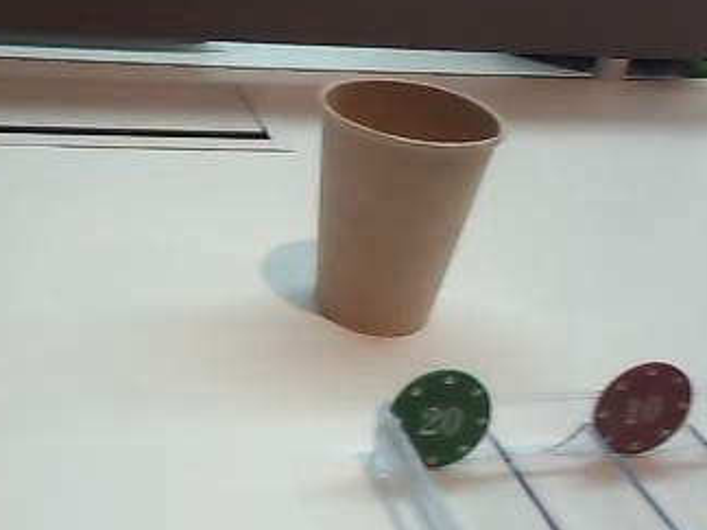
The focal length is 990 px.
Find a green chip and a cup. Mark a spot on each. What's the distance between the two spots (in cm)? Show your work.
Green chip: at (444, 408), depth ≈ 34.0 cm
Cup: at (404, 147), depth ≈ 36.9 cm
Difference across the image ≈ 9.6 cm
Depth difference = 36.9 − 34.0 = 2.9 cm
Total distance = √(difference across the image² + depth difference²) = √(9.6² + 2.9²) = 10.0 cm
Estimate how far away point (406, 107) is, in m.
0.433
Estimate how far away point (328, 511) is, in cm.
32.8
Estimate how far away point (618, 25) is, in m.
0.755
